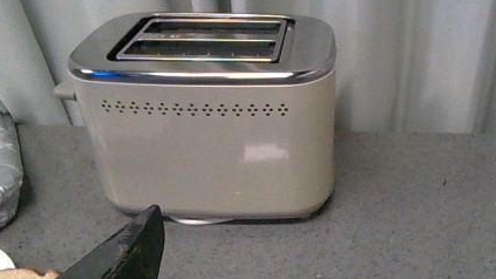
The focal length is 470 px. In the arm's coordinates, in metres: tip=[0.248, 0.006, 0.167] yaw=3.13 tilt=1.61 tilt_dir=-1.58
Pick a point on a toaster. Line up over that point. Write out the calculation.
Toaster: pixel (208, 121)
Going straight down, the gripper lands: below the image
Gap right in the image ≈ -0.104 m
Gap up in the image ≈ 0.291 m
Image right, in the arm's axes = (cos(yaw), sin(yaw)) = (cos(3.13), sin(3.13)) = (-1.000, 0.012)
Image up, in the arm's axes = (-sin(yaw), cos(yaw)) = (-0.012, -1.000)
Move = gap right * image right + gap up * image up = -0.104 * (-1.000, 0.012) + 0.291 * (-0.012, -1.000) = (0.101, -0.292) m
Goal = tip + move = (0.248, 0.006) + (0.101, -0.292) = (0.349, -0.286) m
Length of the move = sqrt(0.101^2 + (-0.292)^2) = 0.309 m
Lined up before moving (within 0.02 m)? 0.309 >= 0.02, so no
